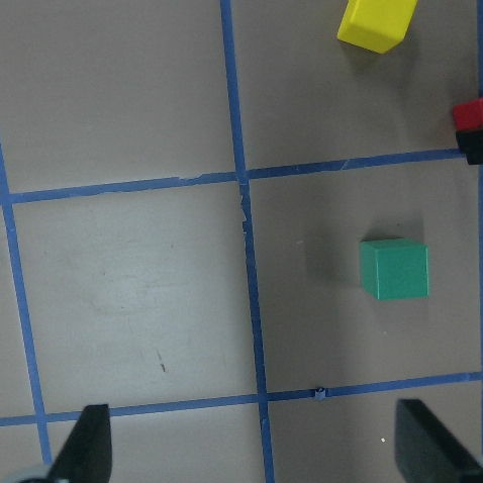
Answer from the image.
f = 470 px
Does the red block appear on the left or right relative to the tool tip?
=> I'd say right.
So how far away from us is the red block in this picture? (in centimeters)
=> 42.3 cm.
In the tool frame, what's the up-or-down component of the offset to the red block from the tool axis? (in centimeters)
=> A correction of 14.5 cm up.
